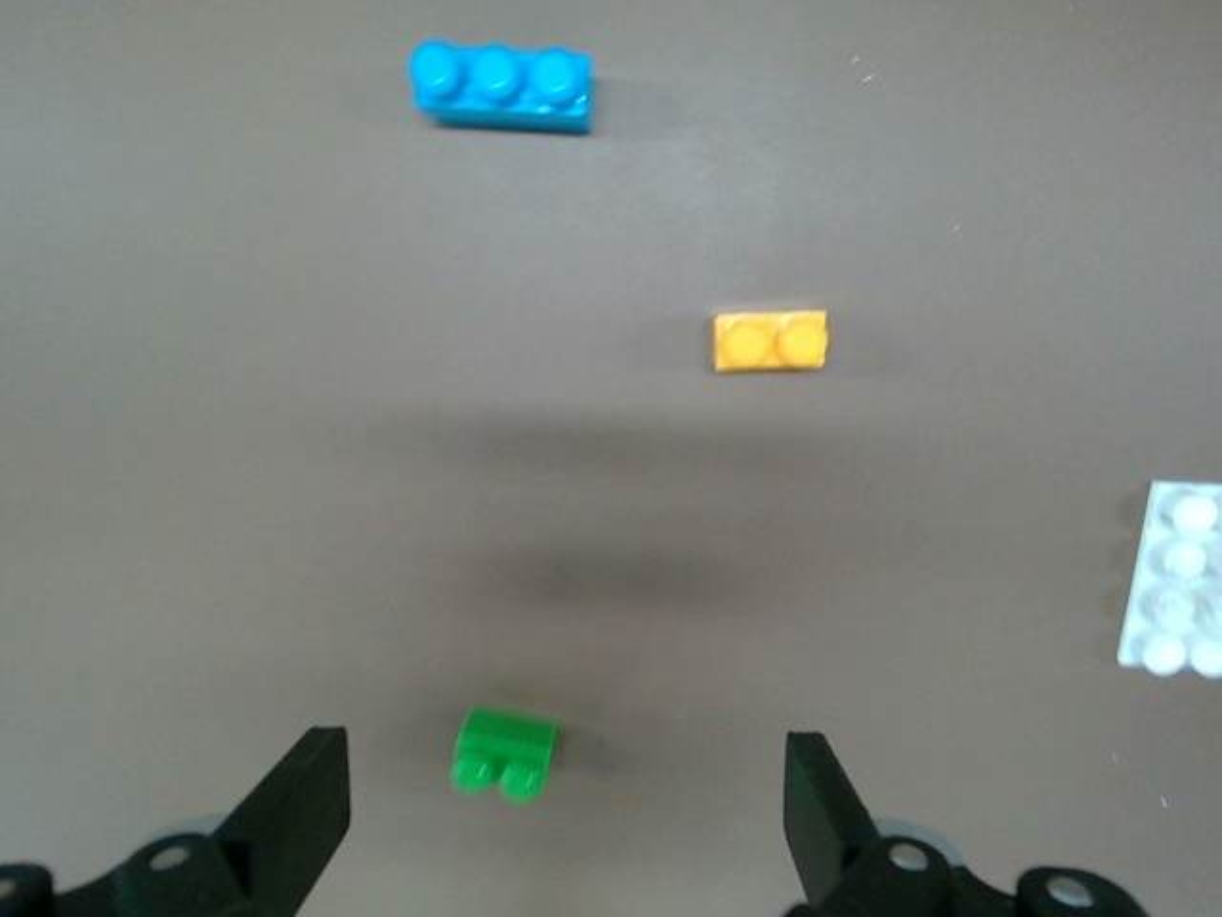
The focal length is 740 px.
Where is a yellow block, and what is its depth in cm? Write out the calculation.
Pixel: (753, 342)
Edge pixels: (714, 343), (826, 339)
Size in the image = √((826 - 714)² + (343 - 339)²) = 112 px
True size ≈ 6.2 cm
Depth = focal length · true size / size in the image = 740 · 6.2 / 112 = 41.0 cm
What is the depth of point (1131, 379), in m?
0.458
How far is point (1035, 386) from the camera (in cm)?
46.1
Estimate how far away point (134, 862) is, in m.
0.101
